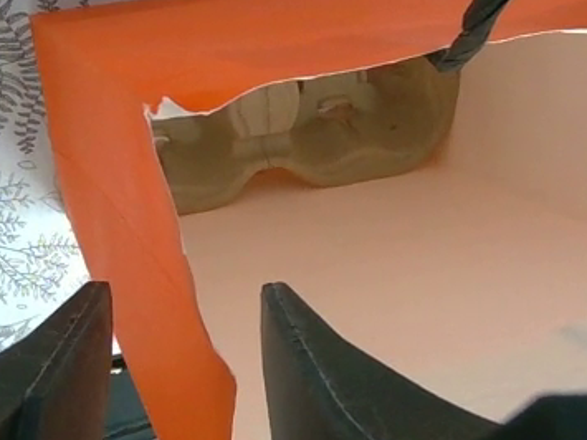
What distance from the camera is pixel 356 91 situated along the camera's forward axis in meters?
0.411

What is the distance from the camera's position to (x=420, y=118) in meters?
0.412

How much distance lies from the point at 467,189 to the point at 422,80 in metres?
0.070

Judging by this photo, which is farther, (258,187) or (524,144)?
(258,187)

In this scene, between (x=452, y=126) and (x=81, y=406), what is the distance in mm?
334

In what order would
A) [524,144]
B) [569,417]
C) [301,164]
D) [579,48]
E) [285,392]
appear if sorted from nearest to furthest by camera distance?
[569,417] → [285,392] → [579,48] → [524,144] → [301,164]

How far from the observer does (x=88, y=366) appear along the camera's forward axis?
0.353ft

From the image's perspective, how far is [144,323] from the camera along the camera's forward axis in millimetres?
190

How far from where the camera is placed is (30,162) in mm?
370

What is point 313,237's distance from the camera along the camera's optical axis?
0.343 meters

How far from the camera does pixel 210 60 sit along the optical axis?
0.177m

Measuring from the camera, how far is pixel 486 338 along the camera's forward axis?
25.4cm

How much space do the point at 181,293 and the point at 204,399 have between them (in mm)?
27

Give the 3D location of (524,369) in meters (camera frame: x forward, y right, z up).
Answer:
(0.237, 0.072, -0.047)

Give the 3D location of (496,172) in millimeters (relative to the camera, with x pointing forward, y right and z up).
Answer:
(373, 101, 24)

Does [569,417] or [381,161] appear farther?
[381,161]

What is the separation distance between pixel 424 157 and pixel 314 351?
1.053 feet

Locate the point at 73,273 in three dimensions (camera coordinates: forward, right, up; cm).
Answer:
(40.1, -12.8, -3.1)

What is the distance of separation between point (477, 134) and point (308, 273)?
0.134 m

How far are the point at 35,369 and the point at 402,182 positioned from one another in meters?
0.321

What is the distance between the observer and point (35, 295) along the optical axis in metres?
0.396

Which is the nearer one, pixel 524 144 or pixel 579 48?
pixel 579 48

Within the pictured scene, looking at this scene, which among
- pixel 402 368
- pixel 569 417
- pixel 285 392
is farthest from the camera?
pixel 402 368
